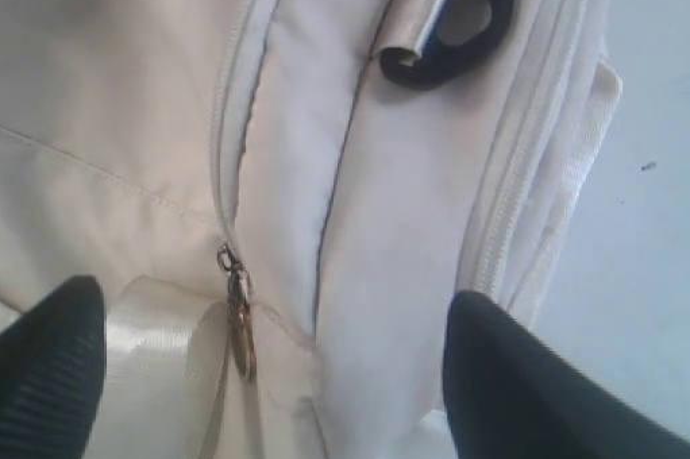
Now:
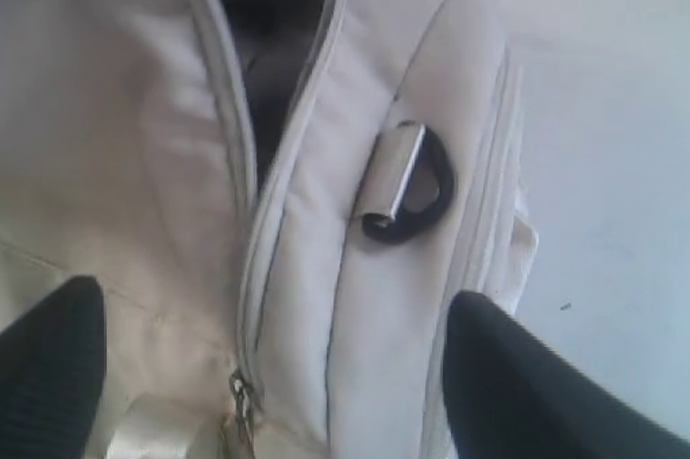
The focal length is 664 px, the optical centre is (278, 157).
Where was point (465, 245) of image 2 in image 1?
[521, 88]
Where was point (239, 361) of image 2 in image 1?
[223, 232]
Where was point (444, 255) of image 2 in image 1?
[491, 103]
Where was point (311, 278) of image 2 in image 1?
[306, 133]
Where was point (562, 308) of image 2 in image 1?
[643, 168]
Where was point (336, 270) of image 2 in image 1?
[342, 123]
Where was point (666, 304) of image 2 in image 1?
out of view
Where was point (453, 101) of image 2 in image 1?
out of view
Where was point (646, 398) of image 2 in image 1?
out of view
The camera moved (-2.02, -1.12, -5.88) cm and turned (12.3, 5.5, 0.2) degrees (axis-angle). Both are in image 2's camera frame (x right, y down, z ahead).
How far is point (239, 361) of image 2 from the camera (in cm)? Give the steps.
Match in image 1: (223, 232)
Lens distortion: small
Corrected for the turn = (223, 232) rotated by (-12.3, -5.5, -0.2) degrees = (154, 385)
Parallax in x = 154 - 239 = -85 px
Pixels from centre = 154 - 278 = -124 px
Depth = (focal length * move right - pixels from centre * move ahead) / parallax = (664 * (-2.02) - (-124) * (-5.88)) / (-85) = (-1341.28 - 729.12) / (-85) = -2070.4 / (-85) = 24.4 cm
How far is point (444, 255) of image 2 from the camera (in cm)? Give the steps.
Match in image 1: (491, 103)
Lens distortion: small
Corrected for the turn = (491, 103) rotated by (-12.3, -5.5, -0.2) degrees = (423, 245)
Parallax in x = 423 - 444 = -21 px
Pixels from centre = 423 - 278 = 145 px
Depth = (focal length * move right - pixels from centre * move ahead) / parallax = (664 * (-2.02) - 145 * (-5.88)) / (-21) = (-1341.28 - (-852.6)) / (-21) = -488.68 / (-21) = 23.3 cm
